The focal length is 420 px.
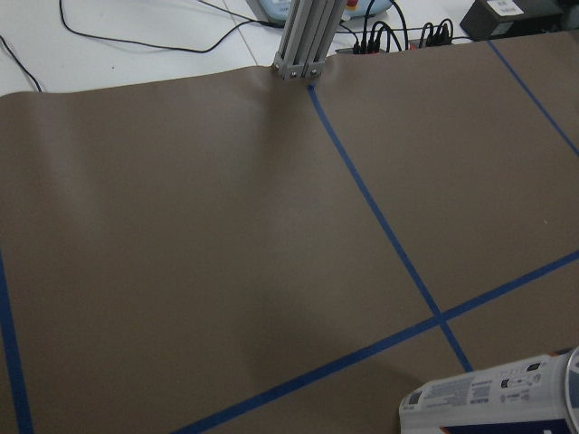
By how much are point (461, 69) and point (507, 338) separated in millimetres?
448

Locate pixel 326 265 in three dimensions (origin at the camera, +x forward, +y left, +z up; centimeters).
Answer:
(46.6, -4.1, -5.2)

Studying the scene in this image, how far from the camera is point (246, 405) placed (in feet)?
1.244

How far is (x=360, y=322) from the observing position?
444 millimetres

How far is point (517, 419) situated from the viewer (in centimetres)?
27.5

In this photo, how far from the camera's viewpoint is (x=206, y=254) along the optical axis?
1.439ft

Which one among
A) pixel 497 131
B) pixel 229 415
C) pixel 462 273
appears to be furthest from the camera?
pixel 497 131

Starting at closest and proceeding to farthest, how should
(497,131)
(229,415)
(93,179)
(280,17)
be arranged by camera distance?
(229,415)
(93,179)
(497,131)
(280,17)

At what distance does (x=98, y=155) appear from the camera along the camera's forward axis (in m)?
0.461

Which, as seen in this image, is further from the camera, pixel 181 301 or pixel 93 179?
pixel 93 179

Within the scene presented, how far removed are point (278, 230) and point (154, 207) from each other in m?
0.136

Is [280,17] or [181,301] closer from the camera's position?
[181,301]

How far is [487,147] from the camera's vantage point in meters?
0.622

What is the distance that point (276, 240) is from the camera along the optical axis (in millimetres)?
466

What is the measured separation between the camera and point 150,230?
0.436 metres

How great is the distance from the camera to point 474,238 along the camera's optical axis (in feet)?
1.756

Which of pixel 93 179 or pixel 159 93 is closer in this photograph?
pixel 93 179

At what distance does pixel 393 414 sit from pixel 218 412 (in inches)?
6.62

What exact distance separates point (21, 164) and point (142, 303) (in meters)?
0.198

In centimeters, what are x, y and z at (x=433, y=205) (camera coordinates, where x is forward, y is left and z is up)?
(54.5, -18.7, 1.7)

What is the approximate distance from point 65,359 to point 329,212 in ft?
1.005

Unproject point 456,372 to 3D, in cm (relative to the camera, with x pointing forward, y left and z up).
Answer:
(44.4, -17.6, -16.2)

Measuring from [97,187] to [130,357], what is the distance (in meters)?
0.182
